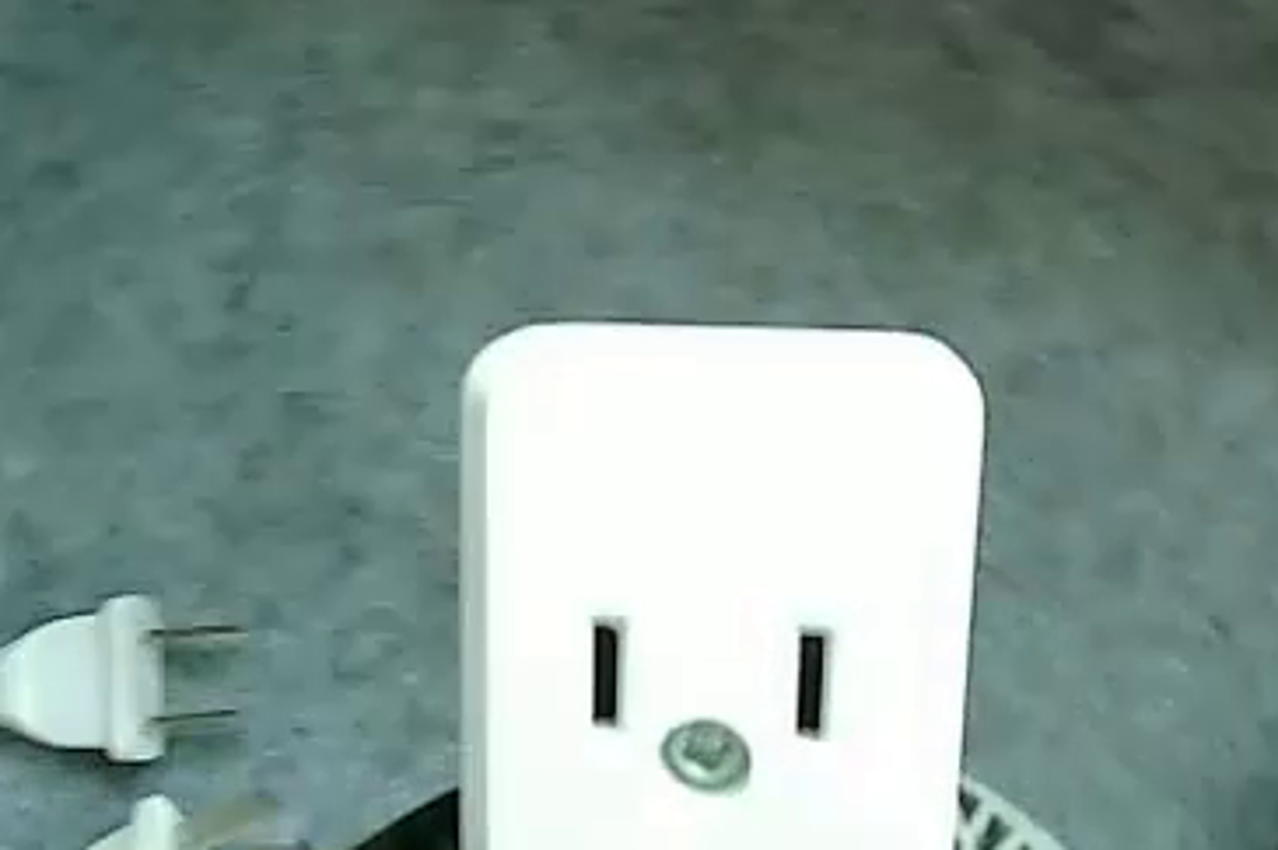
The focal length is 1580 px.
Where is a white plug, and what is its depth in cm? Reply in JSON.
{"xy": [716, 515], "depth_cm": 10.1}
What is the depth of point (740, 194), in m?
0.257
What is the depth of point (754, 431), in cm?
10.0
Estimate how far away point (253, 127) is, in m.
0.247
